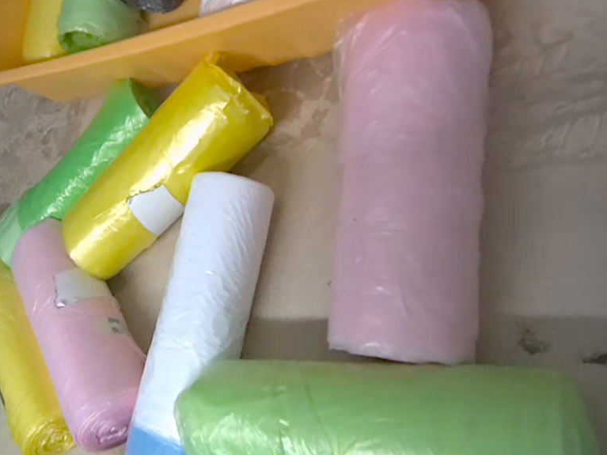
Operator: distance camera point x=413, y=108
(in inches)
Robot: Approx. 8.6 inches
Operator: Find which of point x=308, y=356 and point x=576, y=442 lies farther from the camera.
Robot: Point x=308, y=356
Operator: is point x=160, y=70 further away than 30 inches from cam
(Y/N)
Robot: N
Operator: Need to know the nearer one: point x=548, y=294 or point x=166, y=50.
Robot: Point x=548, y=294
